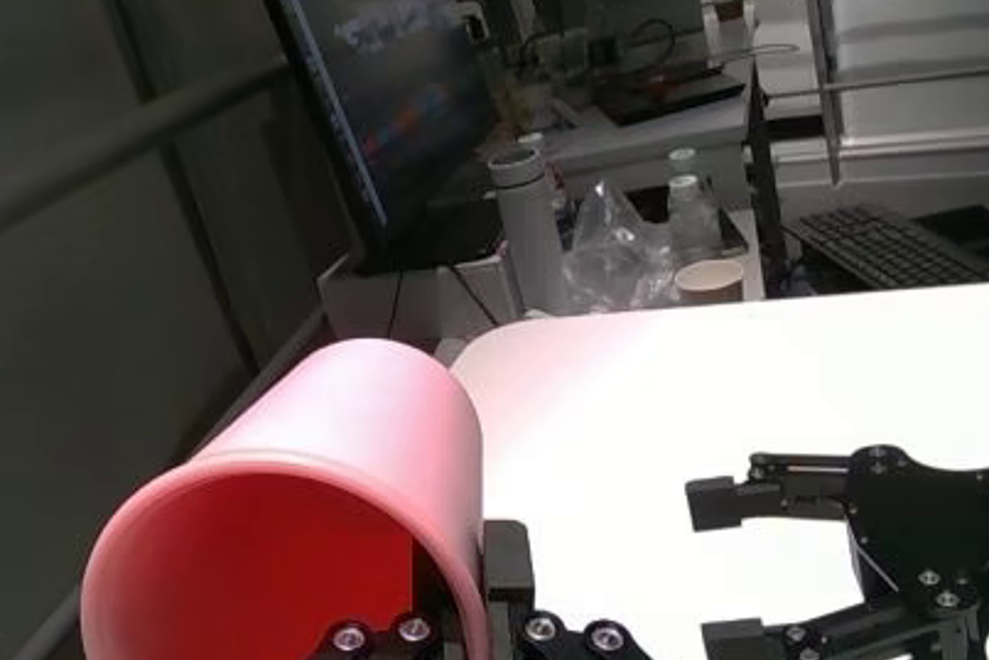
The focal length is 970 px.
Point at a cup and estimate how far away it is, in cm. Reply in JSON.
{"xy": [712, 280], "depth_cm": 102.0}
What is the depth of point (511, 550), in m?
0.158
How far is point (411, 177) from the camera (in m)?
1.169
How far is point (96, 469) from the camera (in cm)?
115.7
